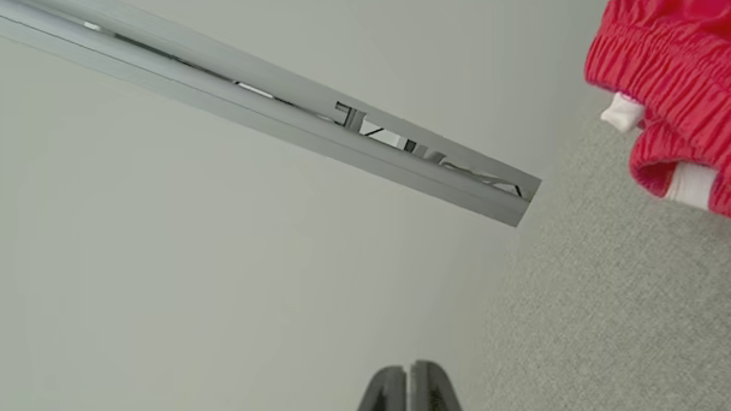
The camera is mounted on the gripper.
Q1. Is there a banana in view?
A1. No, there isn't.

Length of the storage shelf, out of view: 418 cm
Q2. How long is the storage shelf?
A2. 418 cm

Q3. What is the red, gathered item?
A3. A piece of clothing, possibly shorts

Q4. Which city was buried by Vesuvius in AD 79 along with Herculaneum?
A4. Pompeii was buried by the eruption of Vesuvius in AD 79.

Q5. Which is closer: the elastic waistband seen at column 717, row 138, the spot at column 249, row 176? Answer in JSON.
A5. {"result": "elastic waistband seen at column 717, row 138"}

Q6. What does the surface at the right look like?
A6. Speckled grey, like fabric

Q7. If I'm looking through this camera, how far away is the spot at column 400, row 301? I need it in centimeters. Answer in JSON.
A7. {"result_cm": 78.2}

